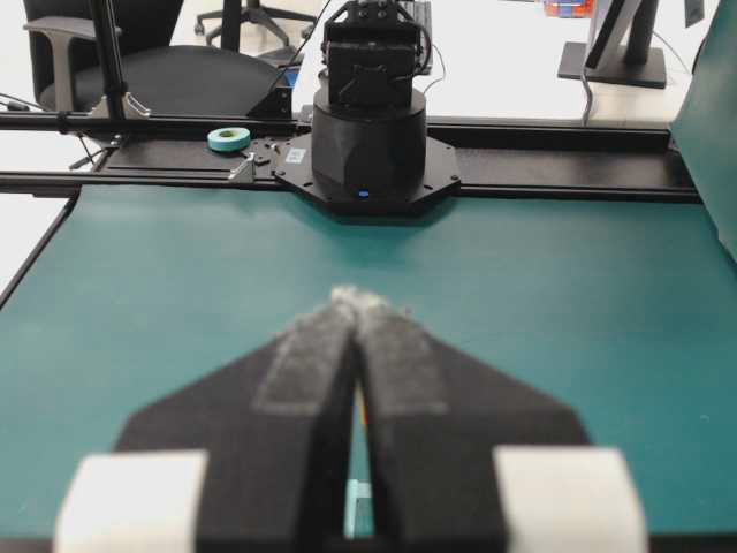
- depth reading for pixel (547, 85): 1.193 m
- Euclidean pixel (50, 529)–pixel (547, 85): 1.000 m
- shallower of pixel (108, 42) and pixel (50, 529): Pixel (50, 529)
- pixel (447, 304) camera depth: 0.656 m
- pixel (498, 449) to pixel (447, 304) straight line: 0.593 m
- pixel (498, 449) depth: 0.066 m
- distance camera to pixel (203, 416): 0.073 m
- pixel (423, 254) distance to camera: 0.731 m
